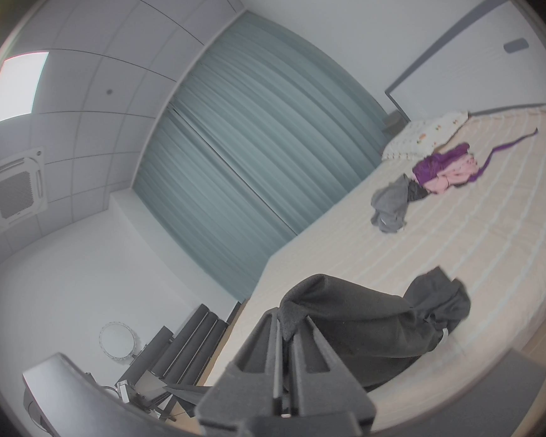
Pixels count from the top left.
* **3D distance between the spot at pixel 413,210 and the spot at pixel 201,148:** 2.21m
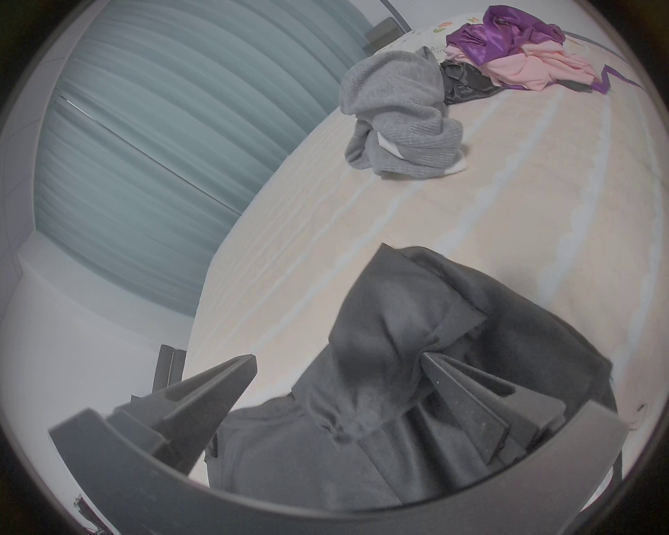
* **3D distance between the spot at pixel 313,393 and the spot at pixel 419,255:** 0.13m
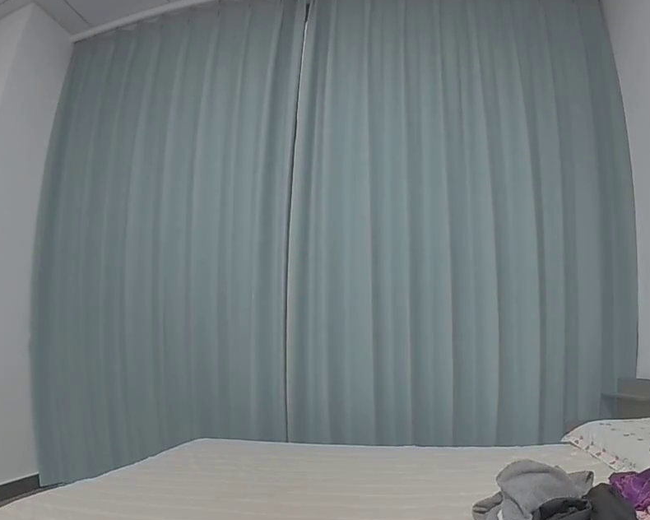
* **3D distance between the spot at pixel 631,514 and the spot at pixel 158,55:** 3.09m
